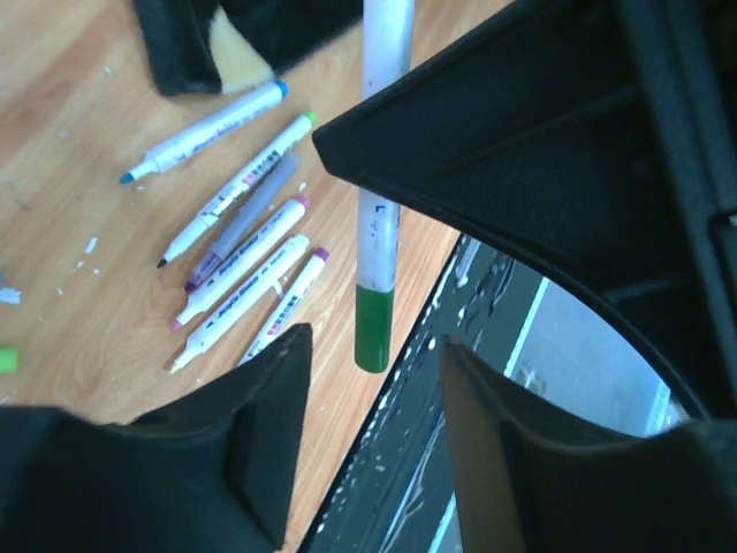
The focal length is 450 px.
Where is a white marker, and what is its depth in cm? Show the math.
Pixel: (265, 239)
Endpoints: (172, 330), (304, 197)
Apparent size = √((304 − 172)² + (330 − 197)²) = 187 px
Actual size ≈ 11.1 cm
Distance from the camera = focal length × actual size / apparent size = 450 × 11.1 / 187 = 26.7 cm
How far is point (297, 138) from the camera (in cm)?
28.2
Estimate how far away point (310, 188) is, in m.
0.30
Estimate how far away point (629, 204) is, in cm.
9.2
